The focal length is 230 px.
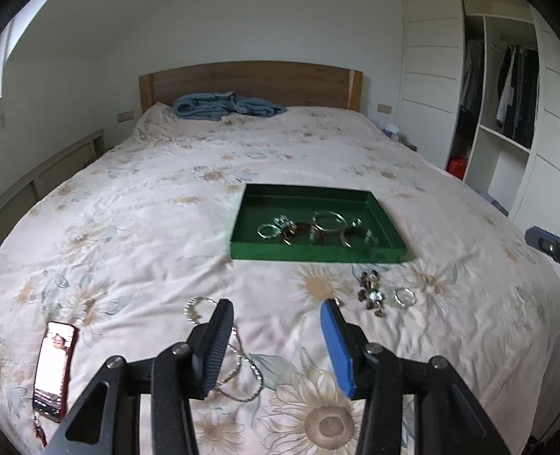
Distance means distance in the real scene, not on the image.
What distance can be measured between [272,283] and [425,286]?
0.255 metres

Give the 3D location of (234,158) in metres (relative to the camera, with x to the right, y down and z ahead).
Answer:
(-0.158, -0.243, 0.783)

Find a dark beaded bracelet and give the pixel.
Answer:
[371, 296]

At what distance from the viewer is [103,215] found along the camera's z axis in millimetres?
458

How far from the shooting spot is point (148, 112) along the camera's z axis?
1.290m

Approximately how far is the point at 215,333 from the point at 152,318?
237 millimetres

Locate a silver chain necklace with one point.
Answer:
[239, 357]

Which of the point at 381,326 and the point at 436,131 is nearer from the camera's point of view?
the point at 381,326

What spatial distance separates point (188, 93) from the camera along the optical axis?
1.517 meters

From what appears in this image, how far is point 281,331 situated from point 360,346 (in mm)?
204

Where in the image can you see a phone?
(54, 370)

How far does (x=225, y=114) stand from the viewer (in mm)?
1380

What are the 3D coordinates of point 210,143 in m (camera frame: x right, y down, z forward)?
(-0.315, -0.387, 0.982)

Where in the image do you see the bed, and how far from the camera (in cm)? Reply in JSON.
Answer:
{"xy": [148, 223], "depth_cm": 43.6}

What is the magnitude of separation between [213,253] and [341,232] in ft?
0.758

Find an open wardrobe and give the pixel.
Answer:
[507, 83]

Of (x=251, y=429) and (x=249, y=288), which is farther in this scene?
(x=249, y=288)

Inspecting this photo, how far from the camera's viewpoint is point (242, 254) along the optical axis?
0.357m

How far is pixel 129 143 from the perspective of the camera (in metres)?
1.068

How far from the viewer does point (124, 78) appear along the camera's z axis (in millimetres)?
1316

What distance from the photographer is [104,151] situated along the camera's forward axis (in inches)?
62.92

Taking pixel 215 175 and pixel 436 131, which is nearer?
pixel 215 175
